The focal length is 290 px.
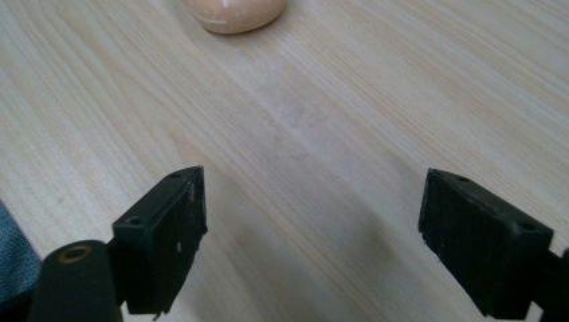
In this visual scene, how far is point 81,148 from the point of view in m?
0.129

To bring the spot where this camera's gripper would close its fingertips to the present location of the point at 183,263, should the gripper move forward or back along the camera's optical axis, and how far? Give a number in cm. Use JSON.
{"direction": "back", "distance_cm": 3.6}

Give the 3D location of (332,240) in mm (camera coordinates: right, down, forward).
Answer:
(19, 32, 117)

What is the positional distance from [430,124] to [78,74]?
17.0 centimetres

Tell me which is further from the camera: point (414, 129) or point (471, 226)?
point (414, 129)

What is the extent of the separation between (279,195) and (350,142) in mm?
40

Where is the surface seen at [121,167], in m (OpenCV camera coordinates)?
(-0.070, 0.003, 0.126)

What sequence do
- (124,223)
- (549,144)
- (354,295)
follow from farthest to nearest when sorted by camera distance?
1. (549,144)
2. (354,295)
3. (124,223)

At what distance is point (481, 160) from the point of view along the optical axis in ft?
0.423

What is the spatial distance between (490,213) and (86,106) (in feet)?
0.526

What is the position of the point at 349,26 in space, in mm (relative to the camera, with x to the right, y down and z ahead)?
(35, -71, 153)

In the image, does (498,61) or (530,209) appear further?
(498,61)

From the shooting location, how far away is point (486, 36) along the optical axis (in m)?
0.152

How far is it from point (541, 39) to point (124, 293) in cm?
21.2

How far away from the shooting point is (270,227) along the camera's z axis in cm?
11.9

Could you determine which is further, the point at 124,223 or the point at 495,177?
the point at 495,177

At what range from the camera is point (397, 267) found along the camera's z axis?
11.4 centimetres

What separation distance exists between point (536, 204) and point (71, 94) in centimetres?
21.4

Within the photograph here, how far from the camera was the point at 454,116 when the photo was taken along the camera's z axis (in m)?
0.136

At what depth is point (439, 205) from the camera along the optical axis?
84 mm

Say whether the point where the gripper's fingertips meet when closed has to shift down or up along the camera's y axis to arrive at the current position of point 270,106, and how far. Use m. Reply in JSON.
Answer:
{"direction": "up", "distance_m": 0.032}

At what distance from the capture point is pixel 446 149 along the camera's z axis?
13.0 cm

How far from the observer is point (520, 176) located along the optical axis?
127 millimetres

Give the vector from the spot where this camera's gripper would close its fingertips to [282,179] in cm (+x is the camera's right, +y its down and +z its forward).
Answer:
(-0.9, 0.1, 1.3)

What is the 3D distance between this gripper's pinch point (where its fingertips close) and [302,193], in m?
0.013

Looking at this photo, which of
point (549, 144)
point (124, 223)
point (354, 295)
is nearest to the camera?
point (124, 223)

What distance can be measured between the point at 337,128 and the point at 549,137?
9.7cm
